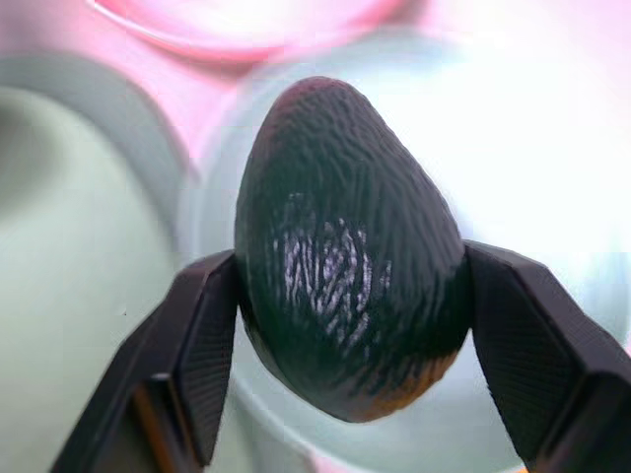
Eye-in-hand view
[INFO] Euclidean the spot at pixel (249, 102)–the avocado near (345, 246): 0.133 m
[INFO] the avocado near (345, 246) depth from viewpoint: 0.076 m
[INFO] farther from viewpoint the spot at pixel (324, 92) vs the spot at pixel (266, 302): the spot at pixel (324, 92)
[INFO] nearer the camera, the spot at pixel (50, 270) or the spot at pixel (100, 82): the spot at pixel (50, 270)
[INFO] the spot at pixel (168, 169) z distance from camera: 0.174 m
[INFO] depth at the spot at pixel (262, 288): 0.081 m
